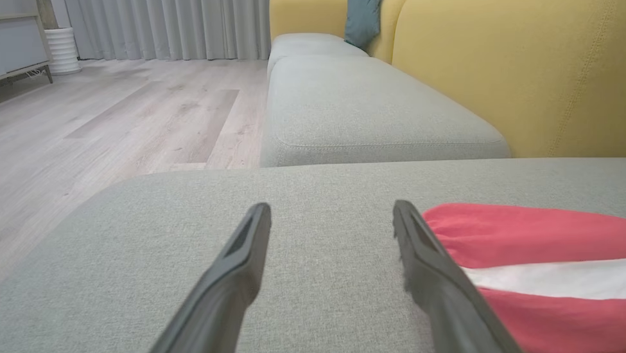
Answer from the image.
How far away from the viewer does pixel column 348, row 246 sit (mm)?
298 millimeters

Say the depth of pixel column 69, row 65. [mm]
2785 millimeters

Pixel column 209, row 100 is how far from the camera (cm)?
211.0 centimeters

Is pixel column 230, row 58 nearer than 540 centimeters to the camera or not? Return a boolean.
True

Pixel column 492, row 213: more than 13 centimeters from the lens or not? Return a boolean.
True

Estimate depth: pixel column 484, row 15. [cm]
84.2 centimeters

